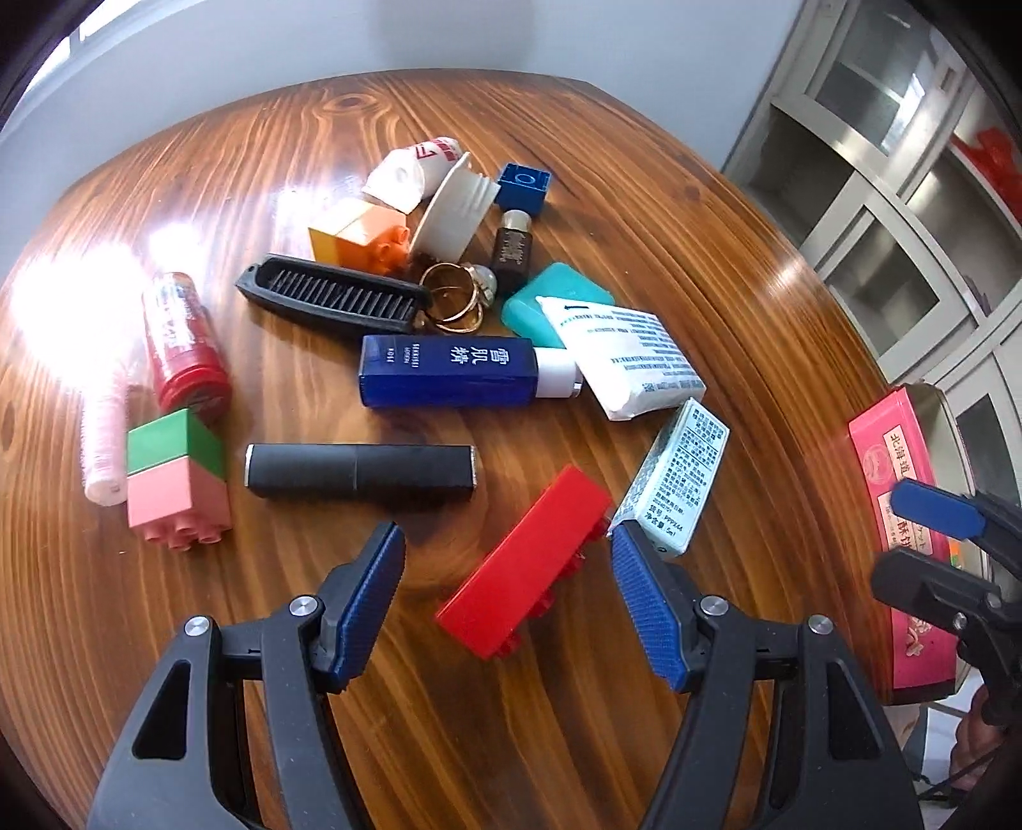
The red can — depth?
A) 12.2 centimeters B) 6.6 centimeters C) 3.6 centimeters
A
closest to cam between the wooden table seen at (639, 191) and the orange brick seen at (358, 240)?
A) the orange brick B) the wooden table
A
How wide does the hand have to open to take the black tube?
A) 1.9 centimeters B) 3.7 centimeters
A
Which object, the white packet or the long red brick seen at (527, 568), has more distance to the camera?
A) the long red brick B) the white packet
B
